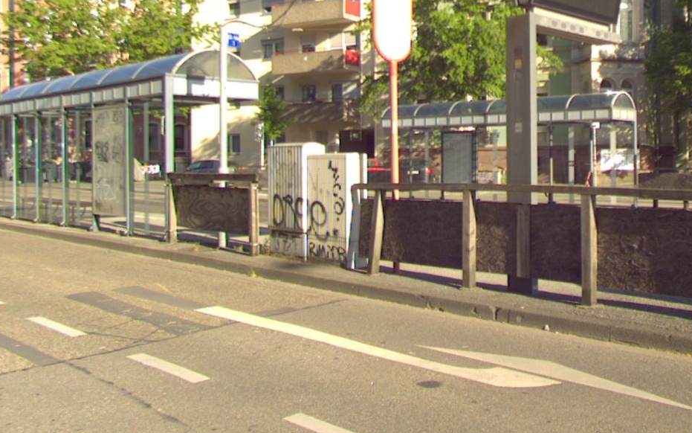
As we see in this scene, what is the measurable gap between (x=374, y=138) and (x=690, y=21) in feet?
71.3

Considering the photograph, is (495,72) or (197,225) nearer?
(197,225)

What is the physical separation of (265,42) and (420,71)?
15001mm

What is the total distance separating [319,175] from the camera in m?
9.22

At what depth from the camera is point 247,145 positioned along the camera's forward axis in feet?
154

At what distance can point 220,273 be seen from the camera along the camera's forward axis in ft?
32.3

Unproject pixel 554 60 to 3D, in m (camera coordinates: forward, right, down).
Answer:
(29.78, 8.71, -6.29)

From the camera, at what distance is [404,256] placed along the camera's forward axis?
8141mm

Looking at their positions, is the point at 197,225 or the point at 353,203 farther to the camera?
the point at 197,225

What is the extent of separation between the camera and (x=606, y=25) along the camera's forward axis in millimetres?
7732

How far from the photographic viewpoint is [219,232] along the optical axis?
36.0ft

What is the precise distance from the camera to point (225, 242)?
36.9 feet

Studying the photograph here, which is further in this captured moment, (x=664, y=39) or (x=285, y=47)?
(x=285, y=47)

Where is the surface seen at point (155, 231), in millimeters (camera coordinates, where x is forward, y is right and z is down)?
(14648, -3445, 239)

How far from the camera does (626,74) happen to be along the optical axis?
3253 centimetres

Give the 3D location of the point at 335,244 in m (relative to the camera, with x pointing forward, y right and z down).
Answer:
(9.02, -0.10, 0.31)

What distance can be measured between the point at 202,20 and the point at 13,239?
36.0 meters

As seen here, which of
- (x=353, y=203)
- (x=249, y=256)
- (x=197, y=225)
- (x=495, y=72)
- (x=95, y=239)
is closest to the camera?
(x=353, y=203)

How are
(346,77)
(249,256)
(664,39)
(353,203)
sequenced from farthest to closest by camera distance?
1. (346,77)
2. (664,39)
3. (249,256)
4. (353,203)

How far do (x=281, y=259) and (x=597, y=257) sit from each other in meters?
4.71

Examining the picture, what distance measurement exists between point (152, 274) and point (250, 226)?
1.29m

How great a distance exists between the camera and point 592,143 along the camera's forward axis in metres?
19.3

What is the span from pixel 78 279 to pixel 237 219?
202 cm
